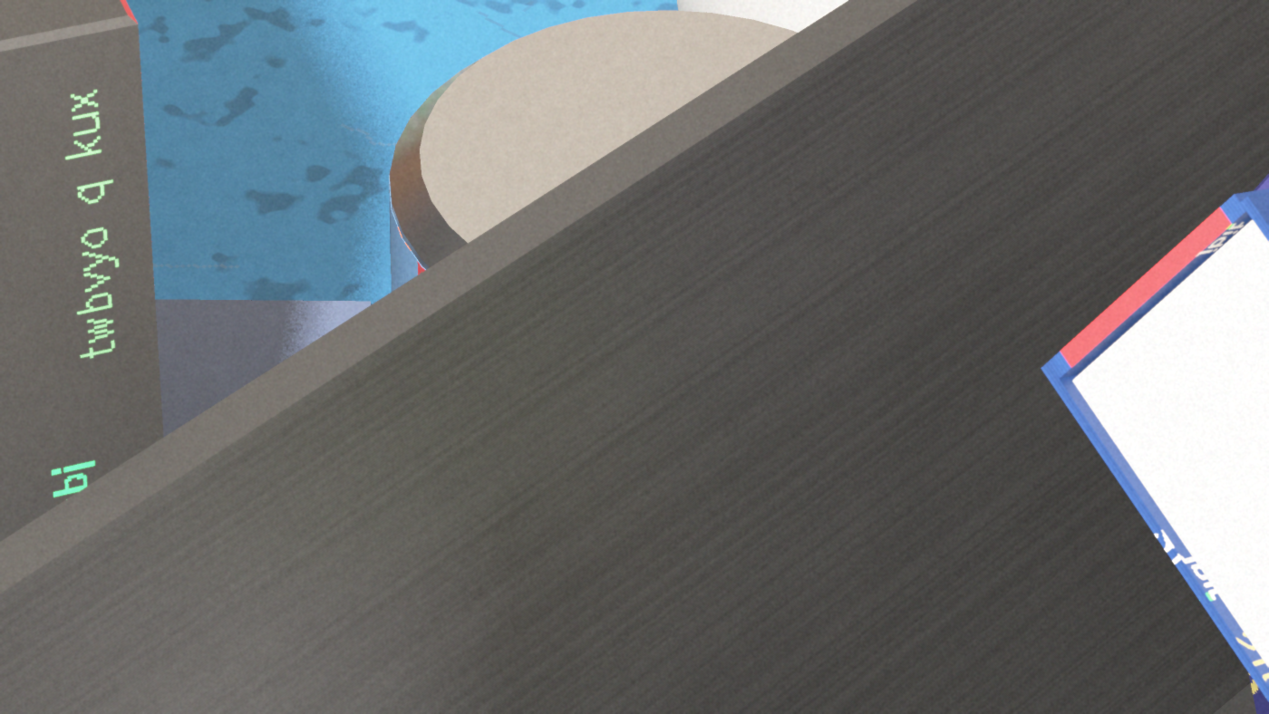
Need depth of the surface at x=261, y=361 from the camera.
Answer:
Close to 66.2 centimetres.
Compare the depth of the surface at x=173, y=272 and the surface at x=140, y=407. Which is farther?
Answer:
The surface at x=173, y=272, by depth.
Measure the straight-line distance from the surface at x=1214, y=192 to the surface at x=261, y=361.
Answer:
Roughly 13.6 centimetres in a straight line.
